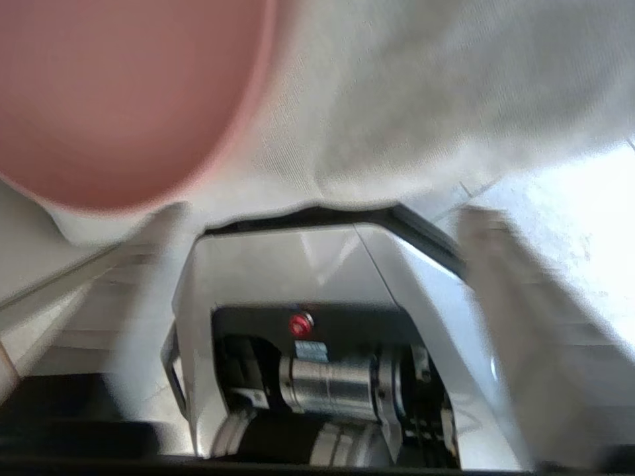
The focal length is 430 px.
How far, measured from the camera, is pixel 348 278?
1.436 feet

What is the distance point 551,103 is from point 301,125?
0.085m

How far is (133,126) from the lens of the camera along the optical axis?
190 mm

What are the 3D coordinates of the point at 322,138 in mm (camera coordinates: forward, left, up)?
(168, -2, 39)

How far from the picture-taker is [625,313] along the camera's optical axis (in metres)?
0.614

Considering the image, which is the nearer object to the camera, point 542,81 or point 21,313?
point 542,81

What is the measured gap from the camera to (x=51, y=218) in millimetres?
277

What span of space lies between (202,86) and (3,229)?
0.582 feet

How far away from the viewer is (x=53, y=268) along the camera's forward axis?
27.6cm

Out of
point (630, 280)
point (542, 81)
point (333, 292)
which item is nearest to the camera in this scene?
point (542, 81)

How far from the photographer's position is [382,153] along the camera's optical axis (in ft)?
0.544

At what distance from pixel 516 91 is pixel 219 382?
0.578m

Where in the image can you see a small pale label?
[311,351]

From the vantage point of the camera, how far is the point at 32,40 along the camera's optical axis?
0.624ft

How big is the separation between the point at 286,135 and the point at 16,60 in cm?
14.4

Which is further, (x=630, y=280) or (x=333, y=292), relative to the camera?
(x=630, y=280)

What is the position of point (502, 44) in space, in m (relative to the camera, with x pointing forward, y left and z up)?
(0.133, -0.056, 0.059)

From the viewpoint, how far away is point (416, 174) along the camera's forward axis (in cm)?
16.7

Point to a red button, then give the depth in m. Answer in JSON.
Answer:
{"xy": [299, 324], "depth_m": 0.494}
